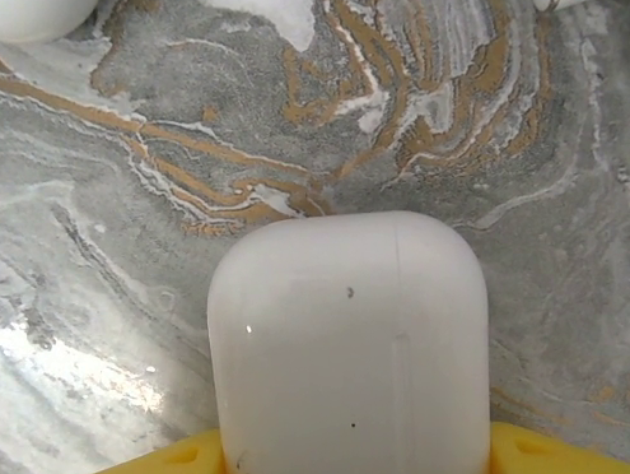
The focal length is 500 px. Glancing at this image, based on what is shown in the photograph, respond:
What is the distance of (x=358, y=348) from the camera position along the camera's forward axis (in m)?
0.073

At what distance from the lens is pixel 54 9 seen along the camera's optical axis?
77 millimetres

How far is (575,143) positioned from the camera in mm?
86

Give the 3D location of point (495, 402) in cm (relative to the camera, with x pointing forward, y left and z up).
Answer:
(9.2, -3.5, -3.2)

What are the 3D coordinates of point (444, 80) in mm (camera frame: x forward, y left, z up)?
(87, -23, 27)

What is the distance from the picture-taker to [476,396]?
75 mm

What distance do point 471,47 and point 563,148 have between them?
0.024 metres

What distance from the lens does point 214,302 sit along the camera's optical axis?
7.9 centimetres

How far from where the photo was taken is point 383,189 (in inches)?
3.50

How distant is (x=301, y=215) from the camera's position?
90 millimetres

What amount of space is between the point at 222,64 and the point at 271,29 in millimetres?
10

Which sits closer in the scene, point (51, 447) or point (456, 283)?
point (456, 283)

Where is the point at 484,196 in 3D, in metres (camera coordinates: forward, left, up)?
(0.088, -0.031, 0.007)

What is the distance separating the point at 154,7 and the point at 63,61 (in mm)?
18

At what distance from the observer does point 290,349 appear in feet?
0.243

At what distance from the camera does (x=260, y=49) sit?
8.8 cm

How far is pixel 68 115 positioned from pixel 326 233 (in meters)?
0.051

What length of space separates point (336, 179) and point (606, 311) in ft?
0.185

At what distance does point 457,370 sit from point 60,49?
8.5 centimetres
